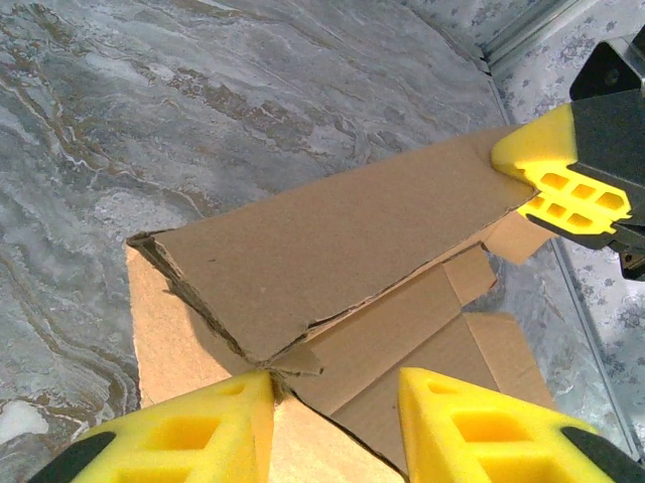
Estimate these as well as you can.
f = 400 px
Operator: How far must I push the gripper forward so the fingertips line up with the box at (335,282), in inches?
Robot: 0.9 in more.
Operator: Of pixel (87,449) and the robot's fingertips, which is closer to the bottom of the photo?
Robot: Pixel (87,449) is closer to the bottom edge than the robot's fingertips.
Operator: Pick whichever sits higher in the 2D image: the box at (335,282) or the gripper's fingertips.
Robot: The box at (335,282) is higher in the 2D image.
